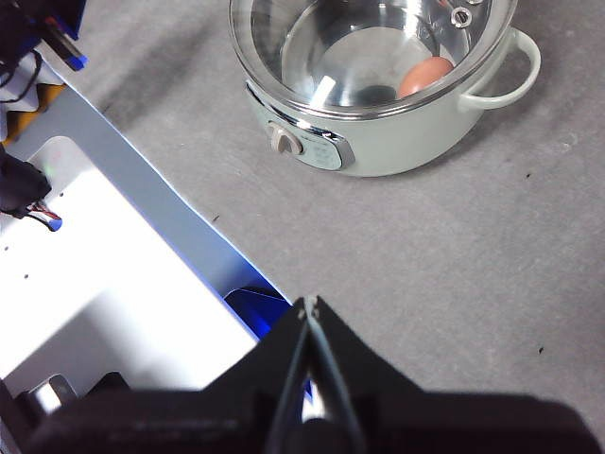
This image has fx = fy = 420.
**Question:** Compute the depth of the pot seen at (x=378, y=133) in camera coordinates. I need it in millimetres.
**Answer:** That's 340 millimetres.

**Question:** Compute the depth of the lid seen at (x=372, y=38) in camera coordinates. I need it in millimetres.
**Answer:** That's 461 millimetres.

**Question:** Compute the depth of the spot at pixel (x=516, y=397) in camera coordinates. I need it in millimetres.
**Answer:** That's 58 millimetres.

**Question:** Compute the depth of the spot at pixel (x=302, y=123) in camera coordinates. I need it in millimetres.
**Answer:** That's 341 millimetres.

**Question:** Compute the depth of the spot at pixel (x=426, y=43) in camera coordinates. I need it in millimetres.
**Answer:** That's 439 millimetres.

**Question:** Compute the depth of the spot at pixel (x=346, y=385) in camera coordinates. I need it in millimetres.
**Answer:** That's 81 millimetres.

